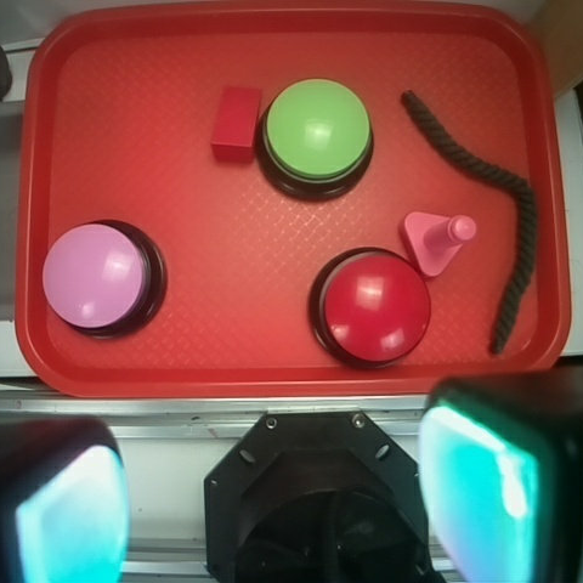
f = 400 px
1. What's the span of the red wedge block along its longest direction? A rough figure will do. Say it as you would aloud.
Fifty-eight millimetres
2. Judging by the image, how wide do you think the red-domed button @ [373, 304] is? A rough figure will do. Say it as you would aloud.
Seventy-five millimetres
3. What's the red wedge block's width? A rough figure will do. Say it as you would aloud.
Thirty millimetres
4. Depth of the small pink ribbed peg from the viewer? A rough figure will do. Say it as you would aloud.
Two hundred seventy-three millimetres
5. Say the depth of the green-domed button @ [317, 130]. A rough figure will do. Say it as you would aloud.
Two hundred seventy-five millimetres
